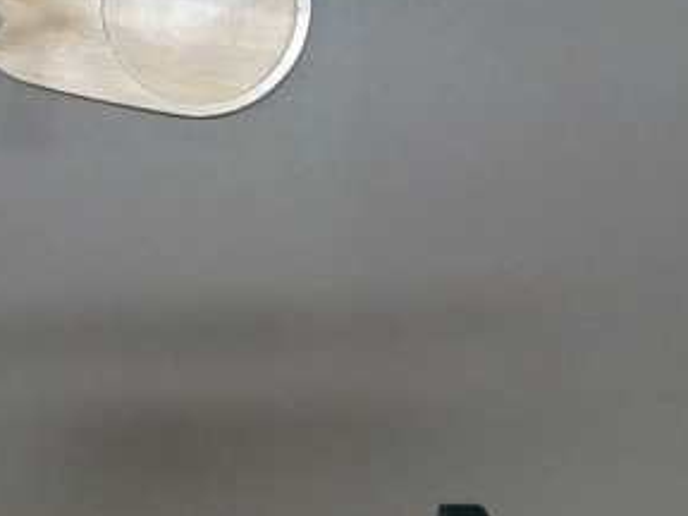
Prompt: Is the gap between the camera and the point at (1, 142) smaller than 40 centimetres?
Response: No

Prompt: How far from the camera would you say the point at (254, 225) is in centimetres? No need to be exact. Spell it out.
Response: Fifty-seven centimetres

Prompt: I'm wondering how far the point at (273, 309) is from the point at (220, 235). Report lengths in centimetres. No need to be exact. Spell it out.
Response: Six centimetres

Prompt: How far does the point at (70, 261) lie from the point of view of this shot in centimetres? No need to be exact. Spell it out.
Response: Fifty-six centimetres

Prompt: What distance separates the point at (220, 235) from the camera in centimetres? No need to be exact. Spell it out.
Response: Fifty-seven centimetres

